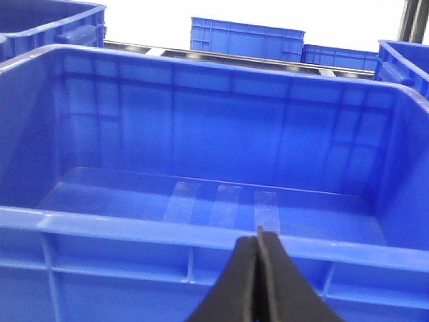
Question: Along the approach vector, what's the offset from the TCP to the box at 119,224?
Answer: It's 2.6 in.

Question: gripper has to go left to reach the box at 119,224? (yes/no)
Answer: Yes

